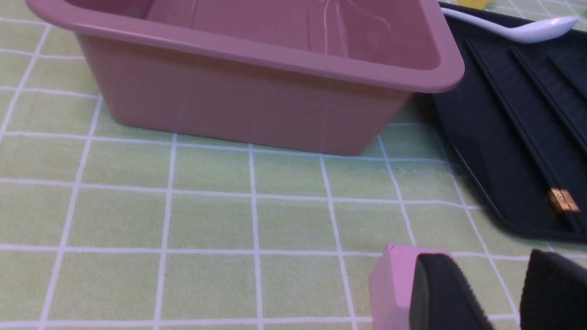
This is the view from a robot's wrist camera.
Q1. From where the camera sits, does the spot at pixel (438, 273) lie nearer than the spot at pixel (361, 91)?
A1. yes

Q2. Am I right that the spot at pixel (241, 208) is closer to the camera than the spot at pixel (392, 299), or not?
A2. no

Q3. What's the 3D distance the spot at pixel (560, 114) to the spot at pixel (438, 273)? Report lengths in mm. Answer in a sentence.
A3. Measured in 3D, the distance from the spot at pixel (560, 114) to the spot at pixel (438, 273) is 375 mm.

